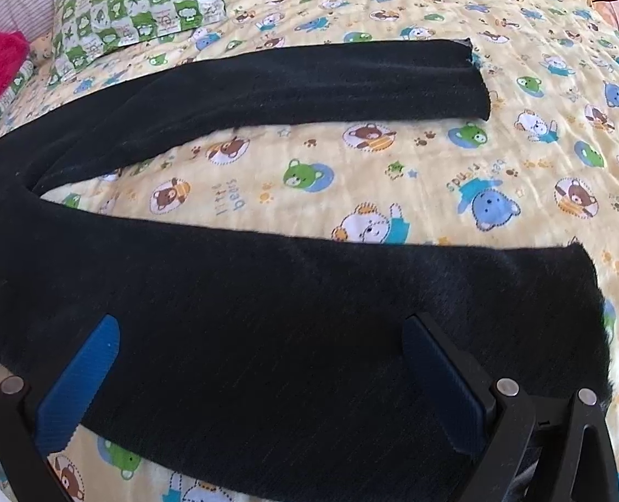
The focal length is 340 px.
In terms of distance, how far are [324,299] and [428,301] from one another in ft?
0.138

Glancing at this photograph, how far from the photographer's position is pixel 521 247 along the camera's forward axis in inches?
5.43

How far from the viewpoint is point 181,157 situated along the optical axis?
22.8cm

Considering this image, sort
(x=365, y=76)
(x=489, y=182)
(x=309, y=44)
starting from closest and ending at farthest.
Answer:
(x=489, y=182) → (x=365, y=76) → (x=309, y=44)

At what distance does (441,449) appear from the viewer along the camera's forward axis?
98mm

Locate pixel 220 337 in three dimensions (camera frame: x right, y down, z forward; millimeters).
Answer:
(-37, 38, 137)

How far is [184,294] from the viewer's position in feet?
0.500

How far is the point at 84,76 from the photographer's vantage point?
1.241 ft

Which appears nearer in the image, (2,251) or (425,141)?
(425,141)

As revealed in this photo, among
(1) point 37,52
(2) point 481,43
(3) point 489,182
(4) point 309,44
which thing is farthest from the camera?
(1) point 37,52

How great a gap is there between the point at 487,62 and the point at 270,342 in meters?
0.263

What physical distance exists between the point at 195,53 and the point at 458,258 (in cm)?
38.1

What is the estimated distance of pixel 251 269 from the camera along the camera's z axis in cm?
15.1

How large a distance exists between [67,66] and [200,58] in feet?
0.972

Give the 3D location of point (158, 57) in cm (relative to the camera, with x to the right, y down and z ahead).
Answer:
(-19.0, -25.0, 35.3)

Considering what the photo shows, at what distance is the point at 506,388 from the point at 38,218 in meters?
0.321

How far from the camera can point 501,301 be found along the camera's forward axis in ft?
0.391

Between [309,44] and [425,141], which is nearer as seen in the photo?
[425,141]

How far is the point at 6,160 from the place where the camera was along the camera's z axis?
0.971ft

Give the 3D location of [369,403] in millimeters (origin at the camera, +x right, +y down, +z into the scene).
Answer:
(23, 55, 112)

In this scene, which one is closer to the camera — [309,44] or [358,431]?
[358,431]

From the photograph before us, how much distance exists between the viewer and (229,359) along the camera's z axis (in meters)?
0.131

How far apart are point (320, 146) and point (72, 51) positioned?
1.637 feet
